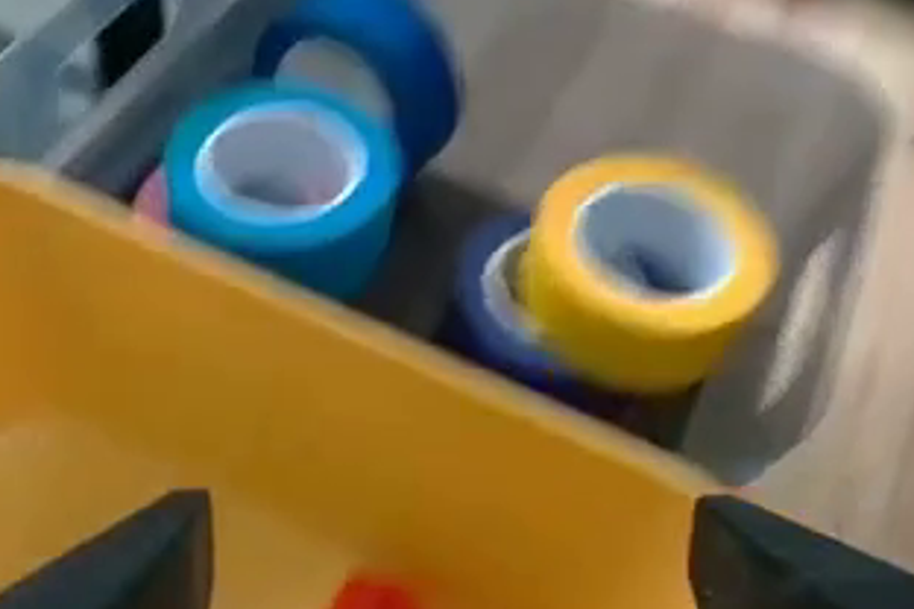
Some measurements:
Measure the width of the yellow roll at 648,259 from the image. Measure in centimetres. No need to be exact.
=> 6 centimetres or so.
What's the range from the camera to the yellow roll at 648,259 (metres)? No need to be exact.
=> Roughly 0.26 metres.
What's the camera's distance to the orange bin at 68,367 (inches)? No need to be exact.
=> I'd estimate 9 inches.
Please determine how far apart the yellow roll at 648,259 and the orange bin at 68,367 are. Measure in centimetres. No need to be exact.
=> About 16 centimetres apart.
